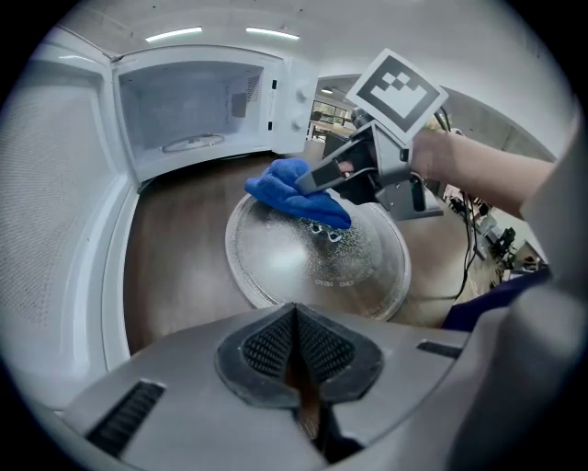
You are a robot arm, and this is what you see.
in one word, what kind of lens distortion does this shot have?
fisheye

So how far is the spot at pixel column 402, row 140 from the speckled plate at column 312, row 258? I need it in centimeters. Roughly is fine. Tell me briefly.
Just about 14 centimetres.

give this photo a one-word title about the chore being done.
cleaning

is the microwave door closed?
no, it's open

